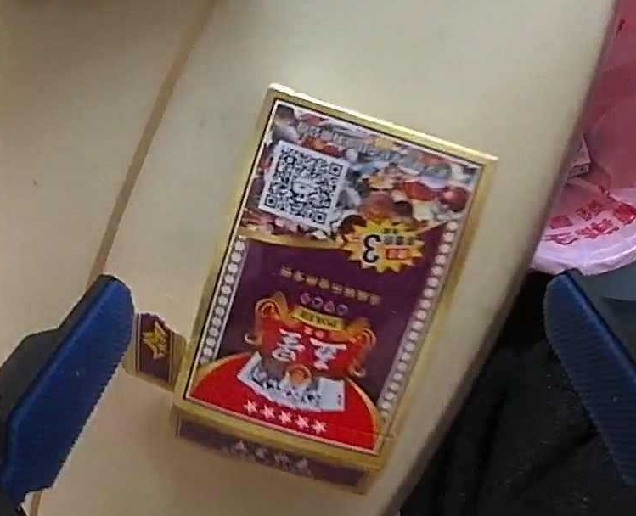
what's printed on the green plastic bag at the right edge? the bag is pink, with red characters
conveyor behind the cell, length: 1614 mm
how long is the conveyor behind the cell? The conveyor behind the cell is 1614 mm long.
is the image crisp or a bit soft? a bit soft and grainy
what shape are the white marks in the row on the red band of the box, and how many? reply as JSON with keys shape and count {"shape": "star", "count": 5}
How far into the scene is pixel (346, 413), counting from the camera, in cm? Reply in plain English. The camera is separated from pixel (346, 413) by 13.2 cm.
